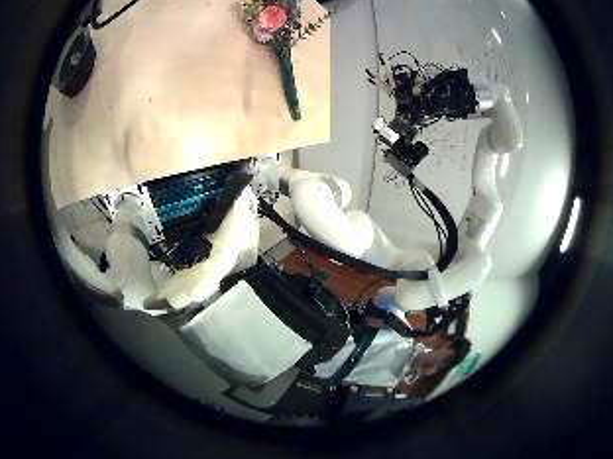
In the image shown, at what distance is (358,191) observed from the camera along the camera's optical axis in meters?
1.199

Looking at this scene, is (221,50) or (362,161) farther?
(362,161)

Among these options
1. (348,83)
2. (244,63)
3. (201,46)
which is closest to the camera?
(201,46)

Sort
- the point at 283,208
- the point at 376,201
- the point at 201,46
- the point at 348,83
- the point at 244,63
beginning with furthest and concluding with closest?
the point at 283,208
the point at 376,201
the point at 348,83
the point at 244,63
the point at 201,46

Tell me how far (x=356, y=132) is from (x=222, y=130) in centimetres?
99.4

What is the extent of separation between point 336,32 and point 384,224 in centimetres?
172.5

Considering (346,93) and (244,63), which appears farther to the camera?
(346,93)

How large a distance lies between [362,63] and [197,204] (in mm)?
1312

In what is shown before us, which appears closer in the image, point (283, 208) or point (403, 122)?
point (403, 122)

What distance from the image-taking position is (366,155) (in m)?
0.983

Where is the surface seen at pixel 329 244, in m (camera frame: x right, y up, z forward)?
(0.042, -0.029, 0.301)

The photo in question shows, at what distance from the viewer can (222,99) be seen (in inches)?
9.33

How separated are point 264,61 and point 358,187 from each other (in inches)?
43.99

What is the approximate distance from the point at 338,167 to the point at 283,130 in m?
0.849

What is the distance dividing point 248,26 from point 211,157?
0.406m

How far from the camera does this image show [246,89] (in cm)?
25.8

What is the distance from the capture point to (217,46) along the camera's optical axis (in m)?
0.126

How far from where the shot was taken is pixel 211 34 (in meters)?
0.092

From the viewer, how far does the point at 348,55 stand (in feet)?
1.780

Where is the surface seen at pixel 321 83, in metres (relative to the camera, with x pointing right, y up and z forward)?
(0.066, 0.619, 0.427)

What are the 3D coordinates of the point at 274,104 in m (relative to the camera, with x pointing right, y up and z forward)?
(-0.111, 0.375, 0.345)

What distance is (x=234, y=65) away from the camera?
19.2 cm

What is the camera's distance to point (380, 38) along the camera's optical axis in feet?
1.115
